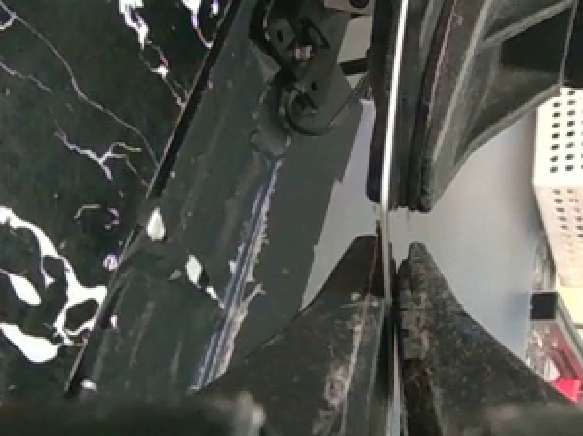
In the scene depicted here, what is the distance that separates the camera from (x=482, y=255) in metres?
0.725

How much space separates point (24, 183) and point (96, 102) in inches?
1.97

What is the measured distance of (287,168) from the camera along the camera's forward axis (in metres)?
0.460

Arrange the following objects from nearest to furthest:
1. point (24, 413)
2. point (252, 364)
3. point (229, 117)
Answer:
point (24, 413) < point (252, 364) < point (229, 117)

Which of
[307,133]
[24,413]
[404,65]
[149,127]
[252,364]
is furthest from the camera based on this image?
[307,133]

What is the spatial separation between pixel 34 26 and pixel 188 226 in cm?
11.2

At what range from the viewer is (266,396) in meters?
0.081

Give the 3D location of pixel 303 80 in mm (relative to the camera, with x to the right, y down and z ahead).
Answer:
(7, -77, 468)

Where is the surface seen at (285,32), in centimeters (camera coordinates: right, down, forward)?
(-0.2, -10.2, 46.0)

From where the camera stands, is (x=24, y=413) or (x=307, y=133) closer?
(x=24, y=413)

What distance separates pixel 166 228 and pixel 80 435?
1.126ft

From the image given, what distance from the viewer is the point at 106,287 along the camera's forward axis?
0.343 metres

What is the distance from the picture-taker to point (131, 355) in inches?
13.88

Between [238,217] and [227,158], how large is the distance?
0.029m

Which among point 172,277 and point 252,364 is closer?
point 252,364

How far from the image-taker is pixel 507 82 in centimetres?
20.1

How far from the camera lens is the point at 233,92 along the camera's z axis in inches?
16.73

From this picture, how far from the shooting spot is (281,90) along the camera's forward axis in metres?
0.461

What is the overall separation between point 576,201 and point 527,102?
669mm

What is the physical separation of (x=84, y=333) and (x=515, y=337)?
1.788ft

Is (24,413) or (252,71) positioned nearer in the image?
(24,413)

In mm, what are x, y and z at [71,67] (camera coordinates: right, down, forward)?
(-84, -59, 333)

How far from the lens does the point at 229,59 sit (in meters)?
0.425
